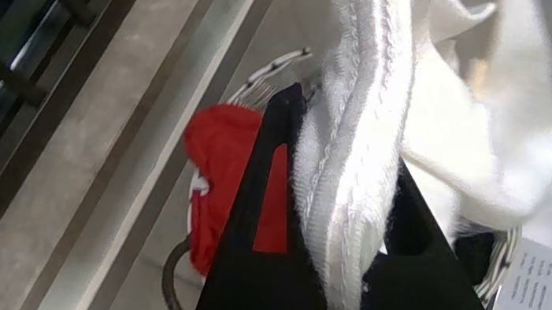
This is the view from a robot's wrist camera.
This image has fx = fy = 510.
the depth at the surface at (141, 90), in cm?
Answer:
73.0 centimetres
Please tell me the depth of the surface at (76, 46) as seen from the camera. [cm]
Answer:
70.7 centimetres
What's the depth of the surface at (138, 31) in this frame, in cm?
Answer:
75.3 centimetres
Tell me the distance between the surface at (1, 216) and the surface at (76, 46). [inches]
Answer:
10.1 inches
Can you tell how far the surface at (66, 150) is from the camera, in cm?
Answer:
72.6 centimetres
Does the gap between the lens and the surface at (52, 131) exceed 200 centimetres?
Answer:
nope
